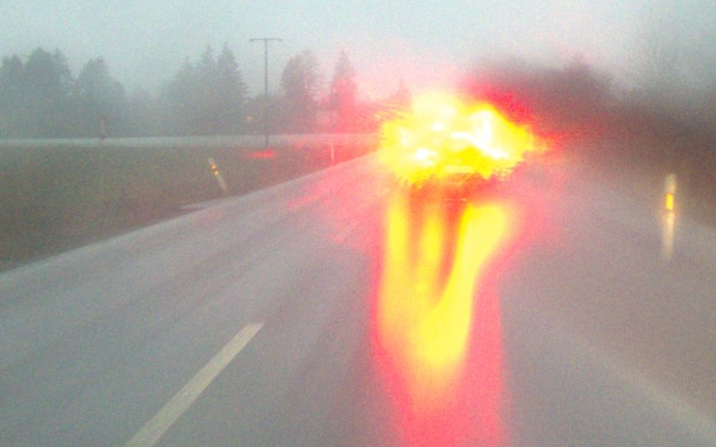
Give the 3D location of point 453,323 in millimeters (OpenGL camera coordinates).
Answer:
(1639, -1631, -22380)

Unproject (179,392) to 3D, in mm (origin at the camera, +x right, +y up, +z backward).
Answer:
(-1020, -922, -7707)

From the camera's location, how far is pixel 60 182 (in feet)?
96.4

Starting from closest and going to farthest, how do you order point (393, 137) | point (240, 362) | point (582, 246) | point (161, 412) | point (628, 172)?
1. point (161, 412)
2. point (240, 362)
3. point (628, 172)
4. point (582, 246)
5. point (393, 137)

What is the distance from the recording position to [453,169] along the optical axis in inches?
882

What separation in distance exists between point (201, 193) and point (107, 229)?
1225 centimetres

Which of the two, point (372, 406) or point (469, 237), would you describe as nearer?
point (372, 406)

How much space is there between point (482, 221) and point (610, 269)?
7.61 m

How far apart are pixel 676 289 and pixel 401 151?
9.52m

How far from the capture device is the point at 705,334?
9.84 metres

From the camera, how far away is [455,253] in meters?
22.7

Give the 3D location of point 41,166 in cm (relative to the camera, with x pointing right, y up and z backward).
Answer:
(-686, 120, -2899)

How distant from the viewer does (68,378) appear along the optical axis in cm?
830

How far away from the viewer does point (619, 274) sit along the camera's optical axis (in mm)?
14117

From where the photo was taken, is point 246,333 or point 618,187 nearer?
point 246,333

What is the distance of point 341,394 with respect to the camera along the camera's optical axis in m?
7.78

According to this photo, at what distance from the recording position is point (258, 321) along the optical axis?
10.1 metres

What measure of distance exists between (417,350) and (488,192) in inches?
518

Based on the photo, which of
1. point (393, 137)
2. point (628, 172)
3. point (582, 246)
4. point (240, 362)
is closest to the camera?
point (240, 362)

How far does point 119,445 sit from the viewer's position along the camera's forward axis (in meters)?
6.62

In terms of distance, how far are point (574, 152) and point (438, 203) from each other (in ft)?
47.8

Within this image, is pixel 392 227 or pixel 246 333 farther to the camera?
pixel 392 227

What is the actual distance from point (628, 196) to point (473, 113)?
6653 millimetres
